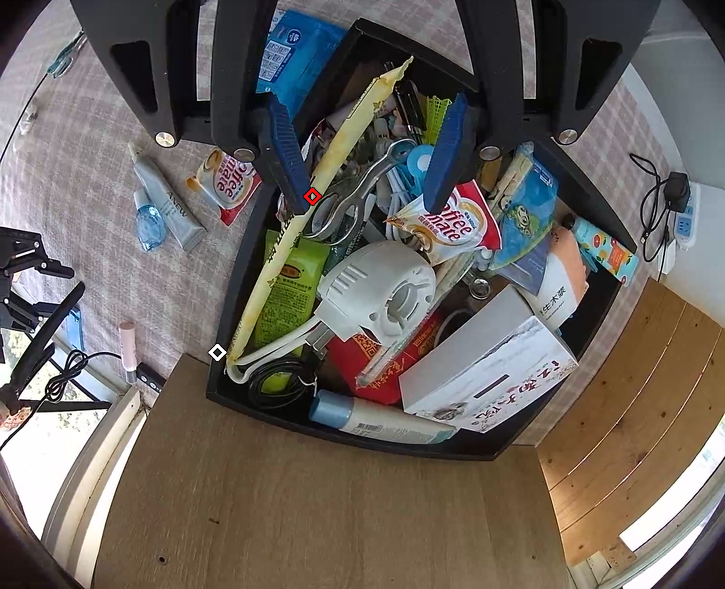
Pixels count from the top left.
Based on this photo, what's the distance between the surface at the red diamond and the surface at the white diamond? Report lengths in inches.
6
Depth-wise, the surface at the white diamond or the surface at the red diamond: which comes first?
surface at the red diamond
